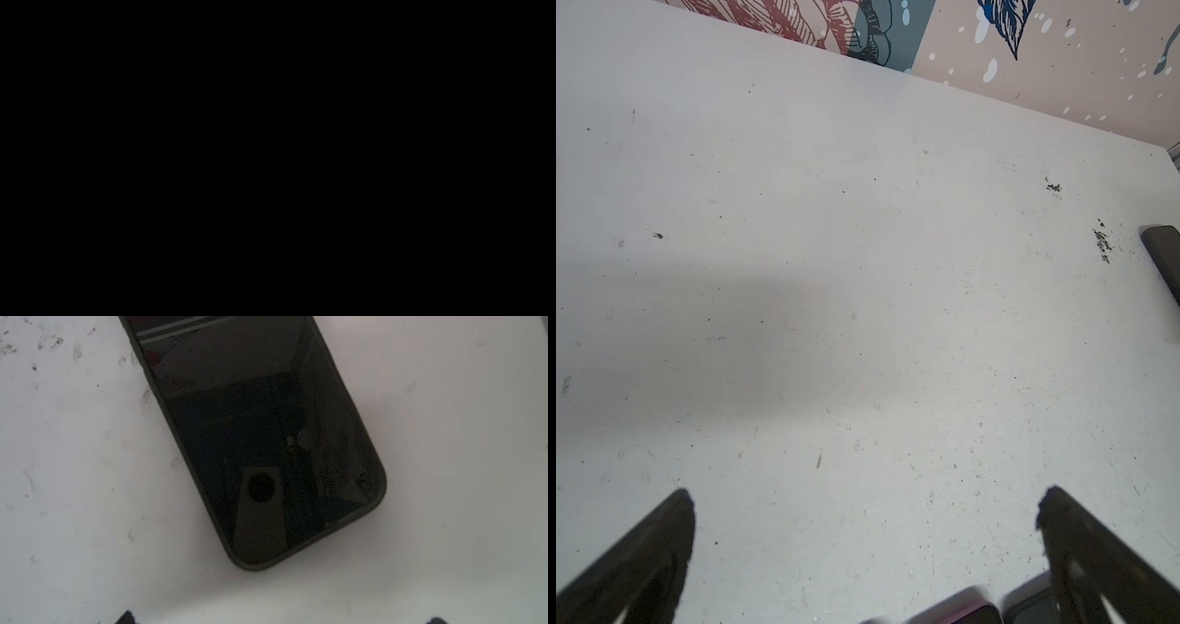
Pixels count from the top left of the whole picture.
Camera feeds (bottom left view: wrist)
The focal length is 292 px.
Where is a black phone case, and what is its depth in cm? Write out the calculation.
Pixel: (241, 391)
Edge pixels: (161, 409), (320, 335)
Size in the image = sqrt((320 - 161)**2 + (409 - 335)**2) = 175 px
Actual size ~ 7.5 cm
Distance from the camera = focal length * actual size / size in the image = 292 * 7.5 / 175 = 12.5 cm
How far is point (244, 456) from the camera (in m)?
0.123
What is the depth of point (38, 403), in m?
0.126
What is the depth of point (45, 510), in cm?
12.3
